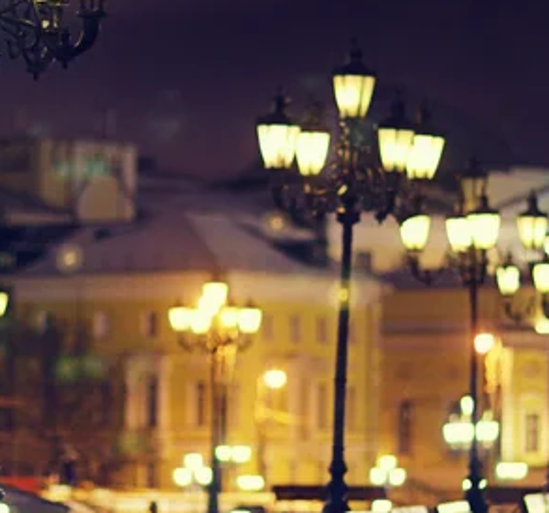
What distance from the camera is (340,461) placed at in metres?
25.2

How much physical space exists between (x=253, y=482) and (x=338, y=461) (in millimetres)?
49743

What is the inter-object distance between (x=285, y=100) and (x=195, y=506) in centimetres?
5052

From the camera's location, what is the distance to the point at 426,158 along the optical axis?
26.7 m

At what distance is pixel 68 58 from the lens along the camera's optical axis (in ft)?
53.7

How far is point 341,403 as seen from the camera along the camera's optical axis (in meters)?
25.7

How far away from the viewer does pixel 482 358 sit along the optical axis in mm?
78839

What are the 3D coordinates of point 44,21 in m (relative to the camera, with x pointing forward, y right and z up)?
(16.61, -1.37, 1.40)

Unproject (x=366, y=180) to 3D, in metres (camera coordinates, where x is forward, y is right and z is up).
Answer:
(25.52, 0.84, 0.69)

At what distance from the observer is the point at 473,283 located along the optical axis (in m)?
32.3

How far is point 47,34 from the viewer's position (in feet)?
54.0

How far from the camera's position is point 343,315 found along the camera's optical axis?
25.8 meters

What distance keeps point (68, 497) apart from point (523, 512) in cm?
4204

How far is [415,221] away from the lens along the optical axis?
30.1m

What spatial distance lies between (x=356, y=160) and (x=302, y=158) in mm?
496

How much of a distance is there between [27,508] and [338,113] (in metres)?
24.4

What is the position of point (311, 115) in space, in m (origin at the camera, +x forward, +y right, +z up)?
(25.56, 0.34, 1.29)
